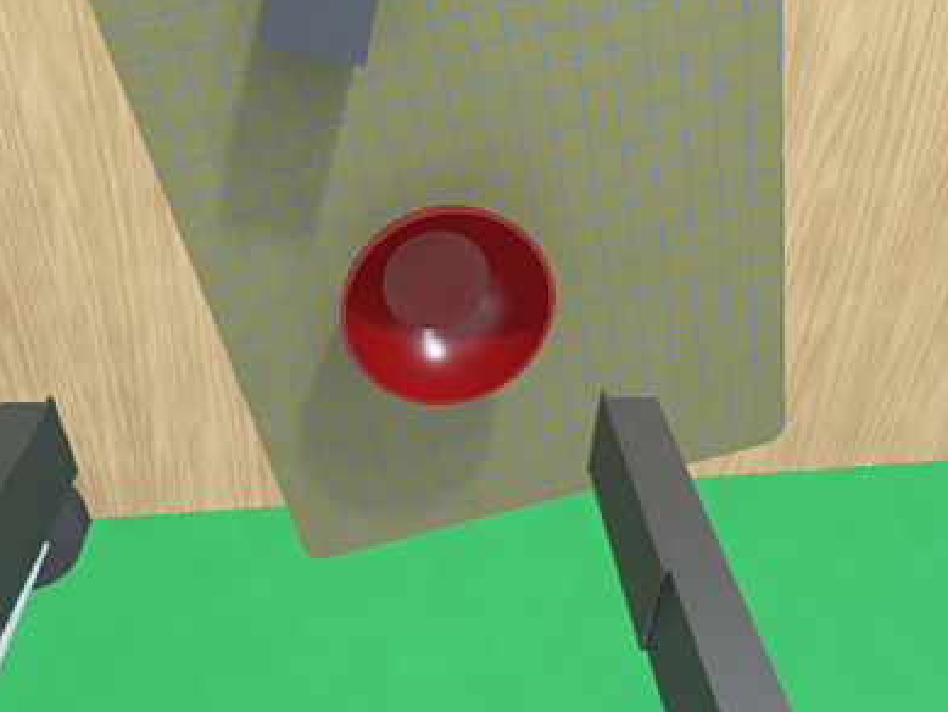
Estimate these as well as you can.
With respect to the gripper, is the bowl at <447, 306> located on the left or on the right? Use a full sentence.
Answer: From the hand's current position, the bowl at <447, 306> is to the right.
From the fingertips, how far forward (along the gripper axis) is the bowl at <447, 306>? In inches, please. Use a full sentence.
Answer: Moving straight along its axis, the tool tip reaches the level of the bowl at <447, 306> after 11.4 inches.
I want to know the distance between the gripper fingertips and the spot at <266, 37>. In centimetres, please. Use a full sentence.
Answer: The spot at <266, 37> lies roughly 26.5 centimetres from the fingertips.
